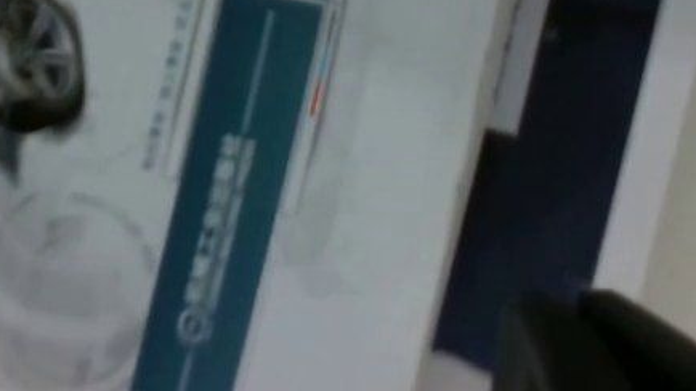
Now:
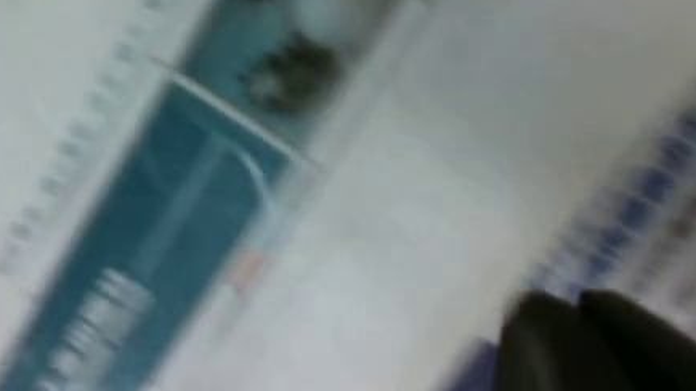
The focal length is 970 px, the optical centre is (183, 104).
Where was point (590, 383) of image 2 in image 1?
on the gripper
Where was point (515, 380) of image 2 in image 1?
on the gripper
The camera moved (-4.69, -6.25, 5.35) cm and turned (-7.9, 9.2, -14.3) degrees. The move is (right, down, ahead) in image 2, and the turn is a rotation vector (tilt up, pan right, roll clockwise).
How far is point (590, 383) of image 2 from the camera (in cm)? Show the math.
In image 1: it moves with the camera, so can't triangulate
Estimated depth ≈ 9.2 cm
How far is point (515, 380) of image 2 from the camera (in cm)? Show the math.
In image 1: it moves with the camera, so can't triangulate
Estimated depth ≈ 11.0 cm
